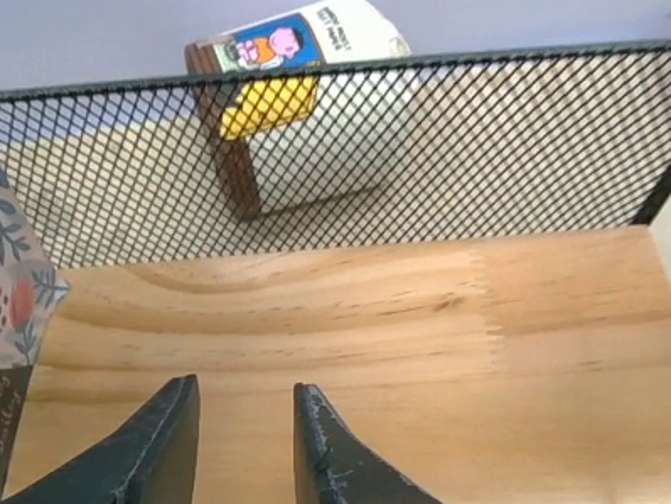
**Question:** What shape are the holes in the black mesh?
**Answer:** The holes in the mesh are diamond-shaped.

**Question:** Let me check the distance from the spot at (287, 48) to the surface at (214, 248). Measure in m. Answer in JSON.
**Answer:** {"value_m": 0.14}

**Question:** Range to the surface at (343, 481)? Measure in m. Answer in JSON.
**Answer:** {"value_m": 0.09}

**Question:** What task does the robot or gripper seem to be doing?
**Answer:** Reaching toward a wooden shelf

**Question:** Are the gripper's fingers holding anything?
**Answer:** No, there is nothing between the gripper's fingers.

**Question:** Tell me the distance from the camera to the spot at (287, 48). Measure in m. Answer in JSON.
**Answer:** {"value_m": 0.39}

